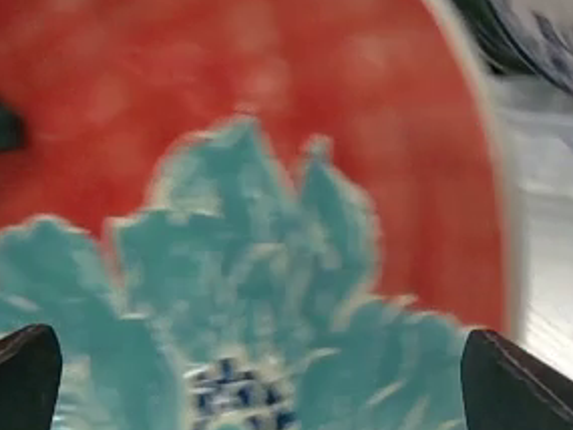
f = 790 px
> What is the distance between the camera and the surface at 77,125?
9.8 inches.
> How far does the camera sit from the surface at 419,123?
7.0 inches.
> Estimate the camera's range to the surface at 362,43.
7.2 inches.
